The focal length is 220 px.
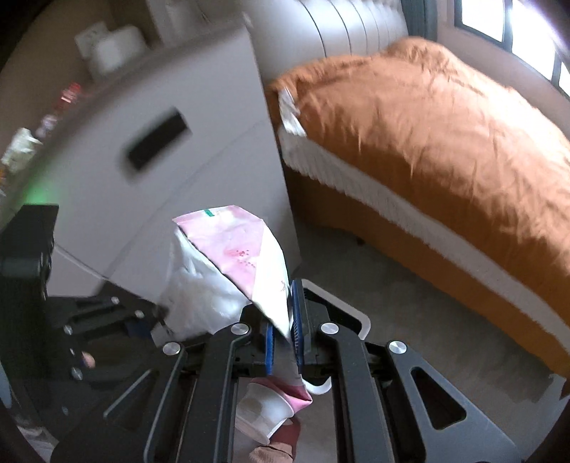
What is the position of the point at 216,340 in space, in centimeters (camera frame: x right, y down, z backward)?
(-2.4, 3.8, -6.8)

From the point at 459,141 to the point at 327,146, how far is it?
32.4cm

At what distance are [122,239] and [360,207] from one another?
0.47 meters

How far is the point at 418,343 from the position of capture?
1.928ft

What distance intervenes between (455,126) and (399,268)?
554 millimetres

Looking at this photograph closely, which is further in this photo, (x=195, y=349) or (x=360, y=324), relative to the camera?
(x=360, y=324)

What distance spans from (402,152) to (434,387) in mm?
412

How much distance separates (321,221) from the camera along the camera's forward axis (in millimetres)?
711

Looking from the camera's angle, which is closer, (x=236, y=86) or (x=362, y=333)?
(x=236, y=86)

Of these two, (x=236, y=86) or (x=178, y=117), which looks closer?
(x=178, y=117)

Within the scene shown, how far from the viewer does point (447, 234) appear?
0.35m

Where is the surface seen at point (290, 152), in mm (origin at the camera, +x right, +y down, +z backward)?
(15, -187, -480)

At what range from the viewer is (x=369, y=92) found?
468mm

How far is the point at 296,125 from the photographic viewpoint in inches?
17.29

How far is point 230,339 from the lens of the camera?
0.07m

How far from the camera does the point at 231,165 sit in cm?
28.5

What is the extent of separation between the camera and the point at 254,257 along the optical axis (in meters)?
0.10

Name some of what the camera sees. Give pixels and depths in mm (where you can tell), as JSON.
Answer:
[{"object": "clear bag", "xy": [200, 296]}, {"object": "cap", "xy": [262, 410]}, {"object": "white cabinet", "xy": [185, 171], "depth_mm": 231}, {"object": "orange cover", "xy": [428, 142], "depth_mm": 350}]
